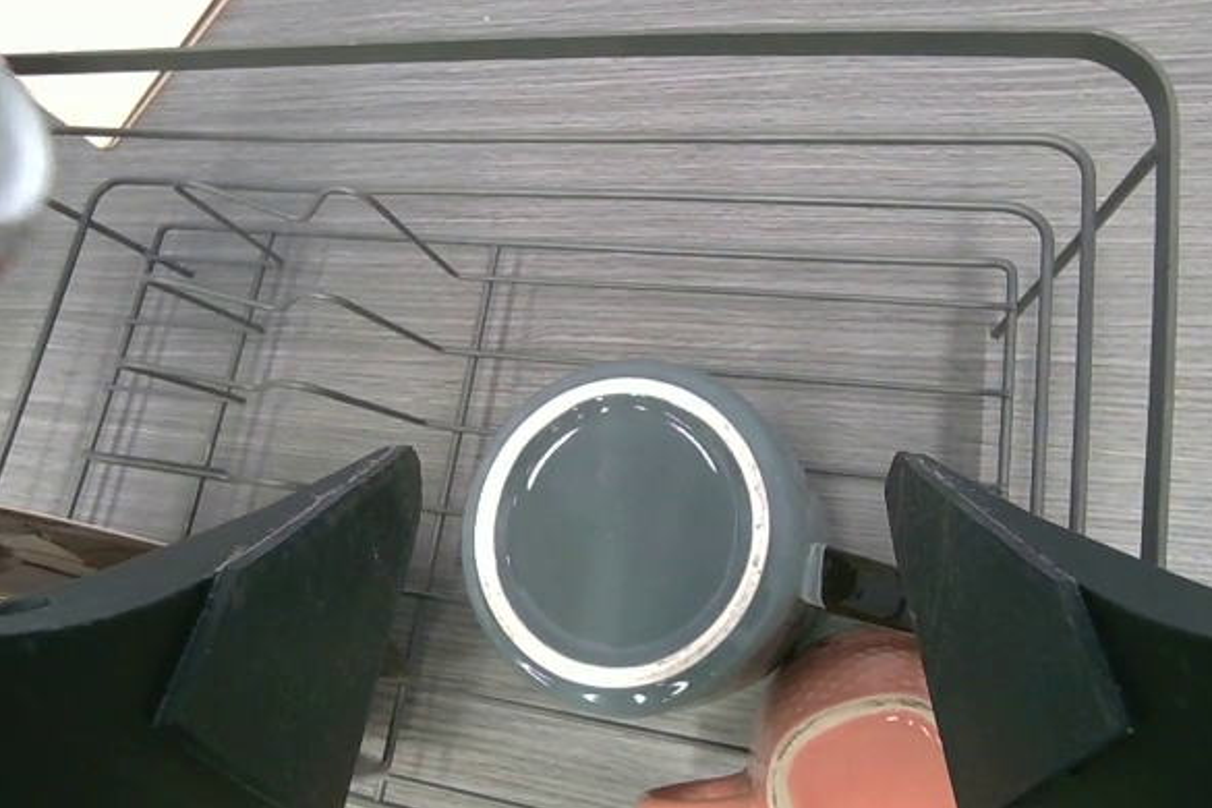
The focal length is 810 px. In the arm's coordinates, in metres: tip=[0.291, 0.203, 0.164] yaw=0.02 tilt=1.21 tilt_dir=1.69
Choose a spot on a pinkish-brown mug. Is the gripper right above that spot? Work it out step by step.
Pinkish-brown mug: at (879, 771)
Spot straight below the gripper: (695, 507)
Gap right in the image ≈ 0.036 m
Gap up in the image ≈ -0.054 m
Image right, in the arm's axes = (cos(yaw), sin(yaw)) = (cos(0.02), sin(0.02)) = (1.000, 0.020)
Image up, in the arm's axes = (-sin(yaw), cos(yaw)) = (-0.020, 1.000)
Move = gap right * image right + gap up * image up = 0.036 * (1.000, 0.020) + (-0.054) * (-0.020, 1.000) = (0.037, -0.053) m
New position = tip + move = (0.291, 0.203) + (0.037, -0.053) = (0.328, 0.150) m
Distance to move = sqrt(0.037^2 + (-0.053)^2) = 0.065 m
Lined up (within 0.02 m)? 0.065 >= 0.02, so no
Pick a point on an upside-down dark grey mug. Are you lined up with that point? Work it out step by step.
Upside-down dark grey mug: at (630, 543)
Spot straight below the gripper: (695, 507)
Gap right in the image ≈ -0.015 m
Gap up in the image ≈ -0.008 m
Image right, in the arm's axes = (cos(yaw), sin(yaw)) = (cos(0.02), sin(0.02)) = (1.000, 0.020)
Image up, in the arm's axes = (-sin(yaw), cos(yaw)) = (-0.020, 1.000)
Move = gap right * image right + gap up * image up = -0.015 * (1.000, 0.020) + (-0.008) * (-0.020, 1.000) = (-0.015, -0.008) m
New position = tip + move = (0.291, 0.203) + (-0.015, -0.008) = (0.276, 0.195) m
Distance to move = sqrt((-0.015)^2 + (-0.008)^2) = 0.017 m
Lined up (within 0.02 m)? 0.017 < 0.02, so yes
